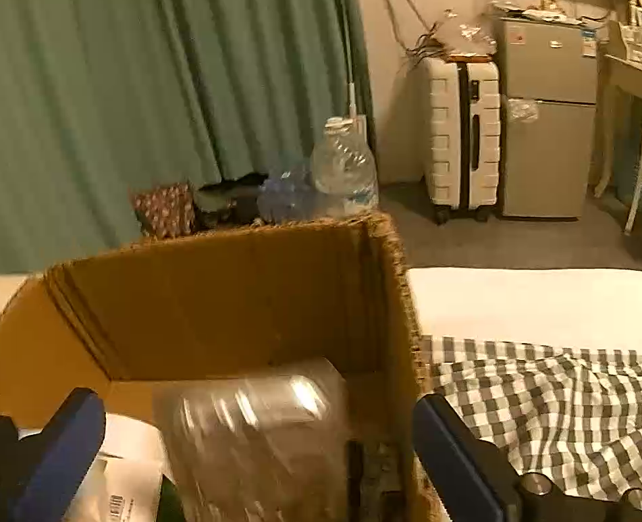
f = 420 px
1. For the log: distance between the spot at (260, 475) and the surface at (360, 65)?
186 cm
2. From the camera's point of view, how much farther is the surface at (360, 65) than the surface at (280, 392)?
157 cm
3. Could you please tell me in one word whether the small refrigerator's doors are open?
No
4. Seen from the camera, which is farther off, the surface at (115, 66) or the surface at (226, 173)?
the surface at (226, 173)
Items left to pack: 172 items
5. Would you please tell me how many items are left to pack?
172 items
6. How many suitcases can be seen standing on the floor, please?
One suitcase
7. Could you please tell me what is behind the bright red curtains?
The curtains are green, and what's behind them isn't visible.
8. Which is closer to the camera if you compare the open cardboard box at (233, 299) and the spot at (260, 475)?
the spot at (260, 475)
